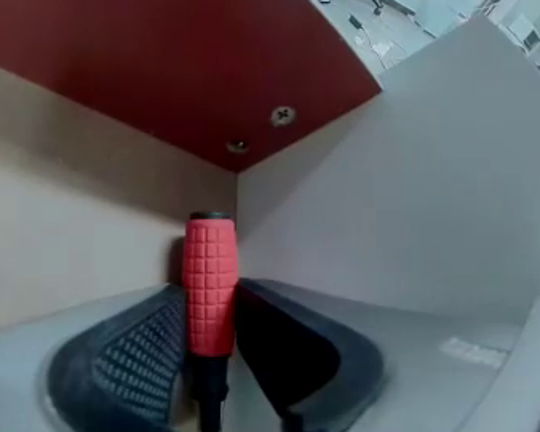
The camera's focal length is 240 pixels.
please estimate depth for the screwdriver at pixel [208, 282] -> About 0.096 metres.
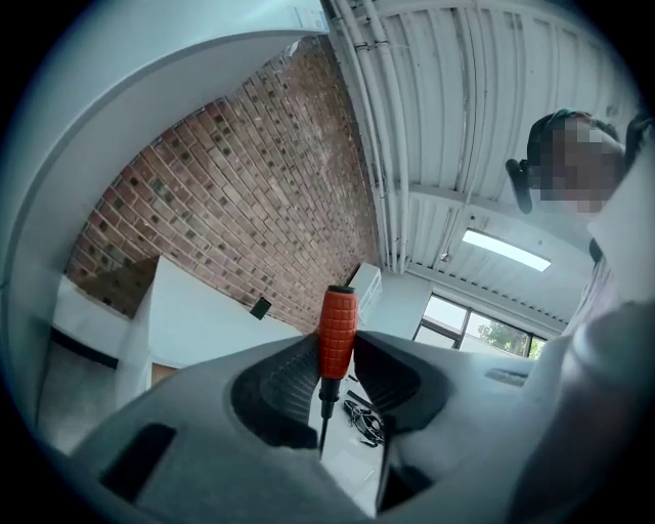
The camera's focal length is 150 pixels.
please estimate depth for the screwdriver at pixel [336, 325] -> About 0.096 metres.
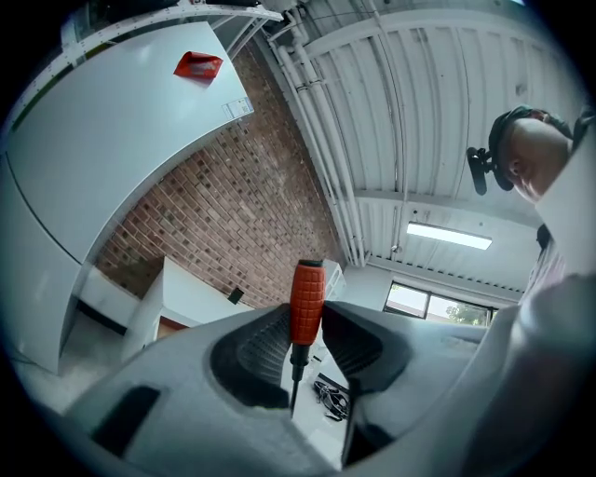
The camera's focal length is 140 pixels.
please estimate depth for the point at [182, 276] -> About 0.743 metres.
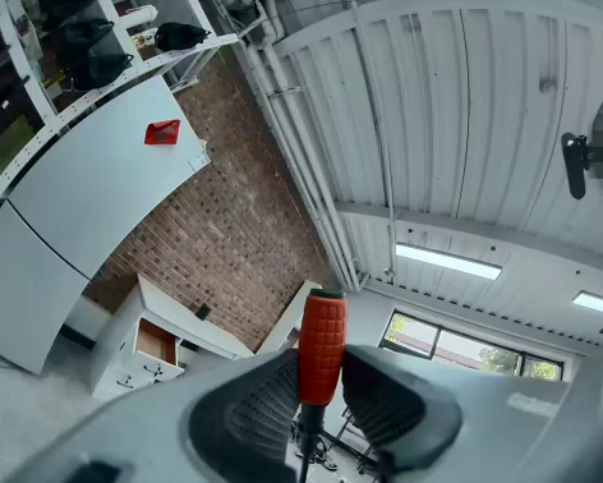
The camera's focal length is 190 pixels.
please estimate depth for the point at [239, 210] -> About 1.862 metres.
